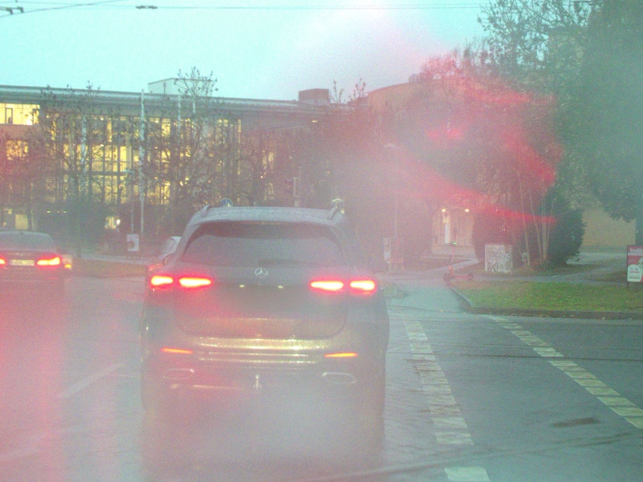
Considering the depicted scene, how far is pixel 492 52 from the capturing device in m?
30.3

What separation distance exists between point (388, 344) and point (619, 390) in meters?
4.01

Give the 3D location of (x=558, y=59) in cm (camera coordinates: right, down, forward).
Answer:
(488, -372, 2884)

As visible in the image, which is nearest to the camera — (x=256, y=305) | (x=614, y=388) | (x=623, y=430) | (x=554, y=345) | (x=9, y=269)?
(x=256, y=305)

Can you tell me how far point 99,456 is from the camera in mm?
9424

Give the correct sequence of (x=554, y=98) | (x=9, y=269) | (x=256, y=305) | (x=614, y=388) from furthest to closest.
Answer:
(x=554, y=98) > (x=9, y=269) > (x=614, y=388) > (x=256, y=305)

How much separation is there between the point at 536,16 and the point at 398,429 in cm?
2394

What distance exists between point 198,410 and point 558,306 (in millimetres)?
18797

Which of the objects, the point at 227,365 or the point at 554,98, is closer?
the point at 227,365

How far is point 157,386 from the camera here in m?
9.61

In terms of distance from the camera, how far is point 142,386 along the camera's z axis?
31.4ft

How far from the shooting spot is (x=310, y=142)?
9.61m

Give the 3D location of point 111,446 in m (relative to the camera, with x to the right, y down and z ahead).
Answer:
(-1.43, 1.39, 9.49)

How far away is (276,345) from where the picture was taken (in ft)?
31.4

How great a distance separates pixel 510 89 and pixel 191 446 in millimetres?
22824

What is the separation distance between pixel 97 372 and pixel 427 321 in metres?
2.28

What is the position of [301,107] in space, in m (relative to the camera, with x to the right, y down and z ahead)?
(-0.14, -0.92, 9.63)

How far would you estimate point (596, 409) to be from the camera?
11.5m

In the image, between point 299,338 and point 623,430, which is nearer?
point 299,338

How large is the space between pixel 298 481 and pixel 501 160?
147 feet

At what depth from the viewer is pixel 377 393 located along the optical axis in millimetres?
9545

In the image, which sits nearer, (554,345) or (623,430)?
(623,430)

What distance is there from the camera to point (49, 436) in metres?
9.44
